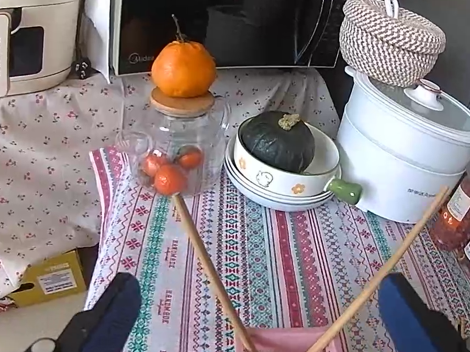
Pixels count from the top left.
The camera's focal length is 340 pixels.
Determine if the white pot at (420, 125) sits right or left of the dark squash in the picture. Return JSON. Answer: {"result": "right"}
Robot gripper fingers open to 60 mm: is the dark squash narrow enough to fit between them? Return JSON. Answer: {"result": false}
